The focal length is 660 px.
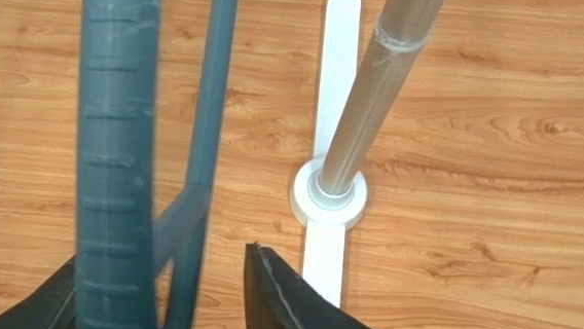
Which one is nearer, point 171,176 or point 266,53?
point 171,176

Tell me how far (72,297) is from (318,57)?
1.668ft

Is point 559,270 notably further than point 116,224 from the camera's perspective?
Yes

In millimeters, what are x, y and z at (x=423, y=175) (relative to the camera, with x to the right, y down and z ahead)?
(103, 9, 565)

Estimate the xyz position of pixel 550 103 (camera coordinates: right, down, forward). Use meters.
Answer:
(0.213, -0.051, 0.601)

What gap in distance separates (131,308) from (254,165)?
17.85 inches

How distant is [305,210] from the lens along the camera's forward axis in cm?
51.6

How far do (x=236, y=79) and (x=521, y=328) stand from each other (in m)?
0.299

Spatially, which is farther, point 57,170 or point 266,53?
point 266,53

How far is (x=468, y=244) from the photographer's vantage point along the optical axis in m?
0.548

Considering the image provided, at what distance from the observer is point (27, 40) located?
0.575m

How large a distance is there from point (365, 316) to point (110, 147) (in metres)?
0.445

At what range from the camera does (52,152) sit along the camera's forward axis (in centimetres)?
53.8

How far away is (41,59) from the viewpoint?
569 mm

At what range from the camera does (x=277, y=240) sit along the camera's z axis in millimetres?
532

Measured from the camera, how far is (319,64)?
1.943 feet

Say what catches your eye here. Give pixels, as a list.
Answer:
- hanger (124,200)

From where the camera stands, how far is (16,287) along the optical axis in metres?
0.494
